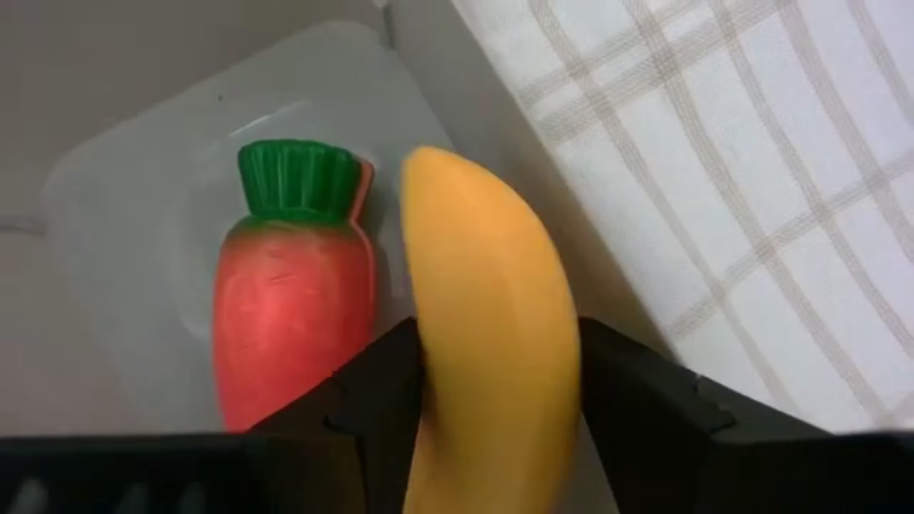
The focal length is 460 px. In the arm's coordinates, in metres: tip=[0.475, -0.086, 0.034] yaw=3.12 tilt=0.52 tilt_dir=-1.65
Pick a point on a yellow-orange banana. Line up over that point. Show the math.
Yellow-orange banana: pixel (486, 286)
Where the gripper would land: (503, 342)
Gap right in the image ≈ -0.007 m
Gap up in the image ≈ 0.010 m
Image right, in the arm's axes = (cos(yaw), sin(yaw)) = (cos(3.12), sin(3.12)) = (-1.000, 0.022)
Image up, in the arm's axes = (-sin(yaw), cos(yaw)) = (-0.022, -1.000)
Move = gap right · image right + gap up · image up = -0.007 · (-1.000, 0.022) + 0.010 · (-0.022, -1.000) = (0.007, -0.010) m
Goal = tip + move = (0.475, -0.086) + (0.007, -0.010) = (0.482, -0.096) m
Distance to move = √(0.007² + (-0.010)²) = 0.012 m
Lined up already (within 0.02 m)? 0.012 < 0.02, so yes
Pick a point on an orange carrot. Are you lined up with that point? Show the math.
Orange carrot: pixel (293, 307)
Where the gripper would land: (503, 342)
Gap right in the image ≈ -0.047 m
Gap up in the image ≈ 0.008 m
Image right, in the arm's axes = (cos(yaw), sin(yaw)) = (cos(3.12), sin(3.12)) = (-1.000, 0.022)
Image up, in the arm's axes = (-sin(yaw), cos(yaw)) = (-0.022, -1.000)
Move = gap right · image right + gap up · image up = -0.047 · (-1.000, 0.022) + 0.008 · (-0.022, -1.000) = (0.047, -0.009) m
Goal = tip + move = (0.475, -0.086) + (0.047, -0.009) = (0.522, -0.095) m
Distance to move = √(0.047² + (-0.009)²) = 0.048 m
Lined up (within 0.02 m)? 0.048 ≥ 0.02, so no
